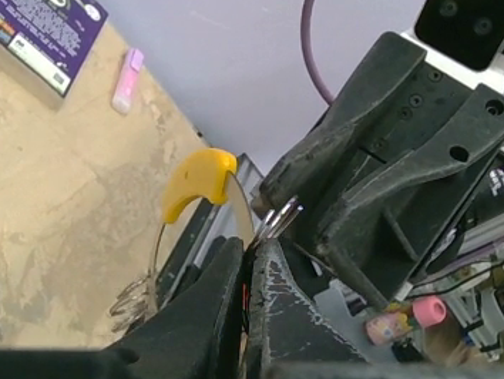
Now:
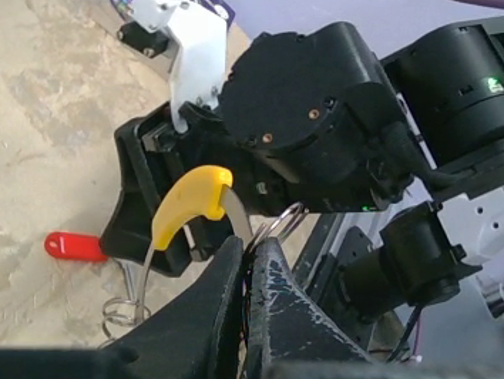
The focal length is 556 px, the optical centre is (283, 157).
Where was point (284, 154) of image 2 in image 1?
moved
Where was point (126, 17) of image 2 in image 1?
out of view
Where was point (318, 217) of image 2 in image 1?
[184, 227]
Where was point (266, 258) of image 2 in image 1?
on the gripper
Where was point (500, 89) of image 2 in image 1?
moved
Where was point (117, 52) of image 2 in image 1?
out of view
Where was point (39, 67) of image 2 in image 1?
out of view
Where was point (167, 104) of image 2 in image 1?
moved
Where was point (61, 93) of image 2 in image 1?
out of view
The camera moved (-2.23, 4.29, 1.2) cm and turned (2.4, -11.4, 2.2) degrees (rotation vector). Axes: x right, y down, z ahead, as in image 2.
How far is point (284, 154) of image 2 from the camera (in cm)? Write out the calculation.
Match in image 1: it moved, so can't triangulate
Depth ≈ 23.2 cm
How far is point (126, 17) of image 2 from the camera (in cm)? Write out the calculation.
Match in image 1: out of view, so can't triangulate
Depth ≈ 54.8 cm
